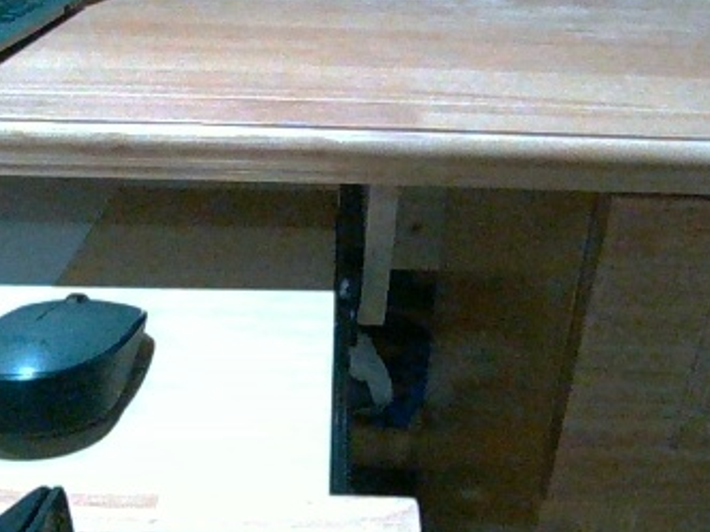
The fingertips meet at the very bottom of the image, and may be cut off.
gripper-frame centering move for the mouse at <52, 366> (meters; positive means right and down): [-0.103, 0.091]
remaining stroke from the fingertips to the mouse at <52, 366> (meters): 0.171
